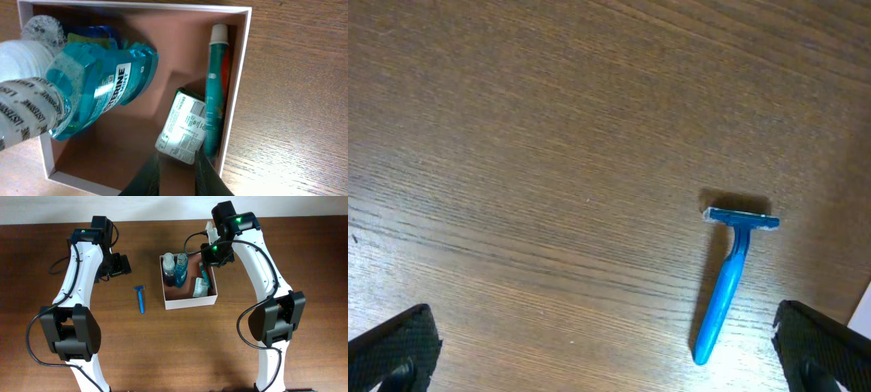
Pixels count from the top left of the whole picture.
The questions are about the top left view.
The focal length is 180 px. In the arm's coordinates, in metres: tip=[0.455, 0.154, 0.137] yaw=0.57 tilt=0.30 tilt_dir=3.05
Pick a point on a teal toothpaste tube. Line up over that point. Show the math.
Teal toothpaste tube: pixel (216, 93)
Where the gripper would land: (196, 103)
Gap right in the image ~ 0.021 m
Gap up in the image ~ 0.018 m
Image right, in the arm's axes = (cos(yaw), sin(yaw)) = (cos(0.57), sin(0.57)) = (0.842, 0.540)
Image up, in the arm's axes = (-sin(yaw), cos(yaw)) = (-0.540, 0.842)
Move = gap right * image right + gap up * image up = 0.021 * (0.842, 0.540) + 0.018 * (-0.540, 0.842) = (0.008, 0.026) m
Target = tip + move = (0.455, 0.154) + (0.008, 0.026) = (0.463, 0.180) m
Distance to move = sqrt(0.008**2 + 0.026**2) = 0.027 m
Lined up before the move (within 0.02 m)? 0.027 >= 0.02, so no
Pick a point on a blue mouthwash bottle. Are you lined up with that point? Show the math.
Blue mouthwash bottle: pixel (103, 86)
Where the gripper would land: (196, 103)
Gap right in the image ~ -0.057 m
Gap up in the image ~ 0.034 m
Image right, in the arm's axes = (cos(yaw), sin(yaw)) = (cos(0.57), sin(0.57)) = (0.842, 0.540)
Image up, in the arm's axes = (-sin(yaw), cos(yaw)) = (-0.540, 0.842)
Move = gap right * image right + gap up * image up = -0.057 * (0.842, 0.540) + 0.034 * (-0.540, 0.842) = (-0.066, -0.002) m
Target = tip + move = (0.455, 0.154) + (-0.066, -0.002) = (0.389, 0.152) m
Distance to move = sqrt((-0.066)**2 + (-0.002)**2) = 0.066 m
Lined up (within 0.02 m)? 0.066 >= 0.02, so no
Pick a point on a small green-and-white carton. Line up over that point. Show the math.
Small green-and-white carton: pixel (182, 128)
Where the gripper would land: (196, 103)
Gap right in the image ~ -0.016 m
Gap up in the image ~ -0.032 m
Image right, in the arm's axes = (cos(yaw), sin(yaw)) = (cos(0.57), sin(0.57)) = (0.842, 0.540)
Image up, in the arm's axes = (-sin(yaw), cos(yaw)) = (-0.540, 0.842)
Move = gap right * image right + gap up * image up = -0.016 * (0.842, 0.540) + (-0.032) * (-0.540, 0.842) = (0.004, -0.036) m
Target = tip + move = (0.455, 0.154) + (0.004, -0.036) = (0.459, 0.118) m
Distance to move = sqrt(0.004**2 + (-0.036)**2) = 0.036 m
Lined up before the move (within 0.02 m)? 0.036 >= 0.02, so no
